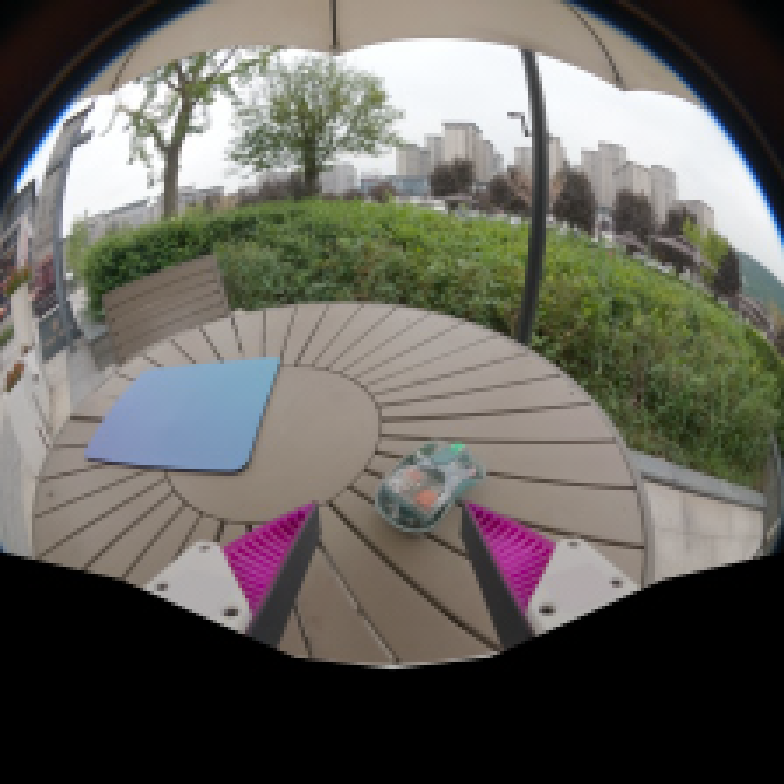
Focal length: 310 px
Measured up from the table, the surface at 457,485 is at 0.8 inches.
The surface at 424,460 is 0.9 inches above the table.
